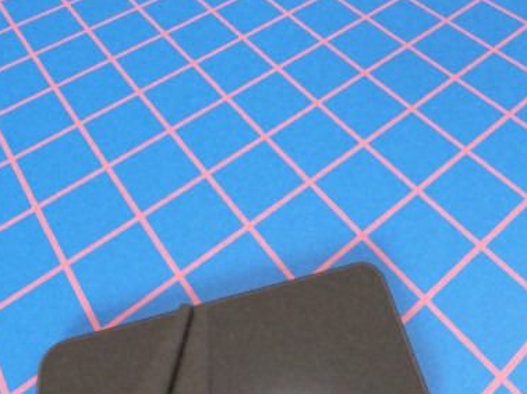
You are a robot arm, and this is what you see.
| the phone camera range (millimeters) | 171 |
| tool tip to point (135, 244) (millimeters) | 133 |
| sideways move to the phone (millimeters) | right by 12 |
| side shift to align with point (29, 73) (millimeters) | left by 149 |
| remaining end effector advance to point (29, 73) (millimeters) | 209 |
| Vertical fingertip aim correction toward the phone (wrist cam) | down |
